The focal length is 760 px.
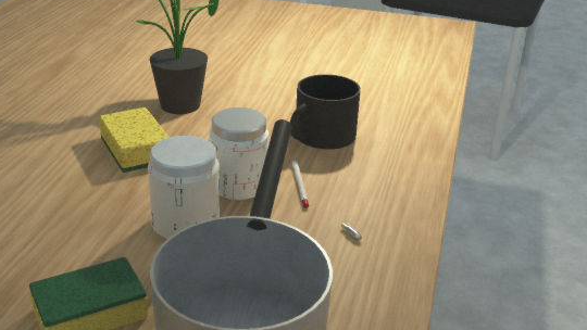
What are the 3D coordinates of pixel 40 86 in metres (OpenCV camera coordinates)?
(-0.426, -0.133, 1.247)

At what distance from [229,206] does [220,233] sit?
0.596 ft

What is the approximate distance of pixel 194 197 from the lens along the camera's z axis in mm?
857

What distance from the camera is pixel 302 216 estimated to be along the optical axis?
95.1cm

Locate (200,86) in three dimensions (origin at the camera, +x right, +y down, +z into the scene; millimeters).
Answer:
(-145, -123, 1170)

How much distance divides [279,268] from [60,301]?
226 mm

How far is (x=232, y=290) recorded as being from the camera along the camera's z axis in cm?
81.7

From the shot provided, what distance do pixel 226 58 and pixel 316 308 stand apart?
0.794 metres

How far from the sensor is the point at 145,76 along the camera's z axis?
1296 millimetres

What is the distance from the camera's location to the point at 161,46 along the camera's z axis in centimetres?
141.8

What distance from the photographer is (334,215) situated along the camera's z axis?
956mm

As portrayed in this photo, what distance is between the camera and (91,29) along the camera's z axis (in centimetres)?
148.0

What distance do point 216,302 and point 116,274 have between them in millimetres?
109

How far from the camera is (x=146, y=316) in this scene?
0.774 meters

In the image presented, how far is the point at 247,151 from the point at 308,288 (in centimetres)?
22.3

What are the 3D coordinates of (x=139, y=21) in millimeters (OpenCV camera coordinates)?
(-232, -217, 1123)

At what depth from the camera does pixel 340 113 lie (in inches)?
42.32
